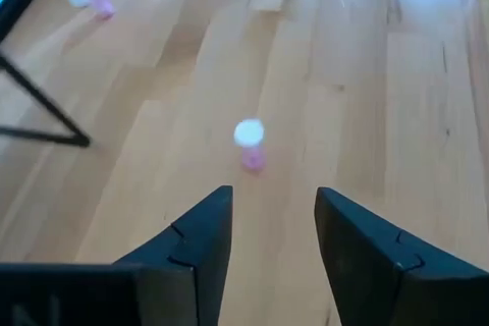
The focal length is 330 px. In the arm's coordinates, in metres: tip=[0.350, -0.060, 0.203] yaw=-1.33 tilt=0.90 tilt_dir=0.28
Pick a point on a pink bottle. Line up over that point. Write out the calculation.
Pink bottle: at (250, 131)
Where the gripper would land: (268, 292)
Gap right in the picture ≈ -0.013 m
Gap up in the picture ≈ 0.125 m
Picture right, in the arm's axes = (cos(yaw), sin(yaw)) = (cos(-1.33), sin(-1.33)) = (0.238, -0.971)
Picture up, in the arm's axes = (-sin(yaw), cos(yaw)) = (0.971, 0.238)
Move = gap right × picture right + gap up × picture up = -0.013 × (0.238, -0.971) + 0.125 × (0.971, 0.238) = (0.118, 0.042) m
Target = tip + move = (0.350, -0.060) + (0.118, 0.042) = (0.468, -0.018) m
Length of the move = √(0.118² + 0.042²) = 0.125 m
Lined up before the move (within 0.02 m)? 0.125 ≥ 0.02, so no
